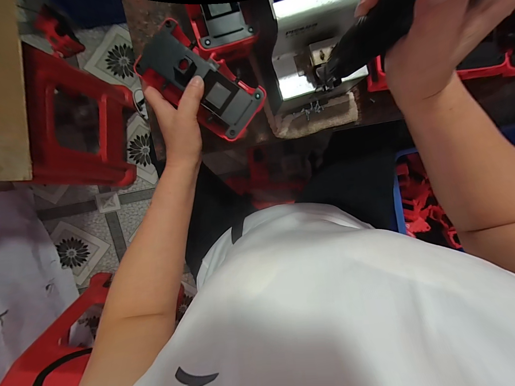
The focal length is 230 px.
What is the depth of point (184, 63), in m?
0.271
